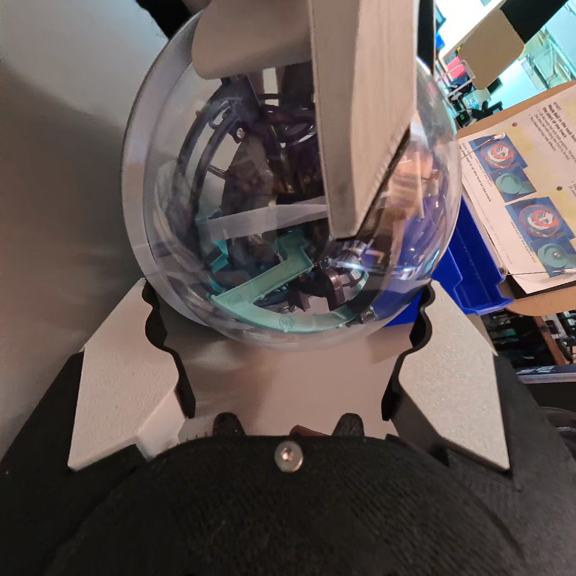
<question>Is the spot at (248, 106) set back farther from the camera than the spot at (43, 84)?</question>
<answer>No</answer>
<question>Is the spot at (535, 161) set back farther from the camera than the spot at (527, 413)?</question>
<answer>Yes</answer>
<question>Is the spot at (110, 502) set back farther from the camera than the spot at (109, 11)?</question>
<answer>No</answer>
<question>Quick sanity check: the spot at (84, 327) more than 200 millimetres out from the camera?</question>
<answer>No</answer>
